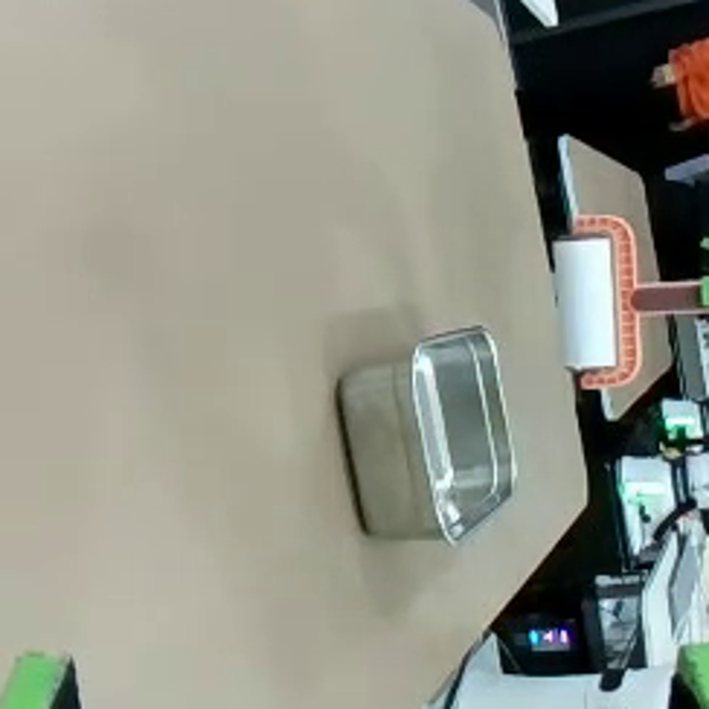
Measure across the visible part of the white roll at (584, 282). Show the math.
Physical size ≈ 10.1 cm
Edges: (581, 236), (591, 367)
Size in the image = √((591 - 581)² + (367 - 236)²) = 131 px
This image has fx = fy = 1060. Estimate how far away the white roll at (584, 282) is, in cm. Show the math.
Distance = focal length × physical size / size in the image = 1060 × 10.1 / 131 = 81.7 cm
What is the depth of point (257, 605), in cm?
51.7
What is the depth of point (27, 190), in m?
0.40
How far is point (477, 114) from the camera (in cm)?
104.6
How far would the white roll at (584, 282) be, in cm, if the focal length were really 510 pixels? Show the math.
Distance = focal length × physical size / size in the image = 510 × 10.1 / 131 = 39.3 cm
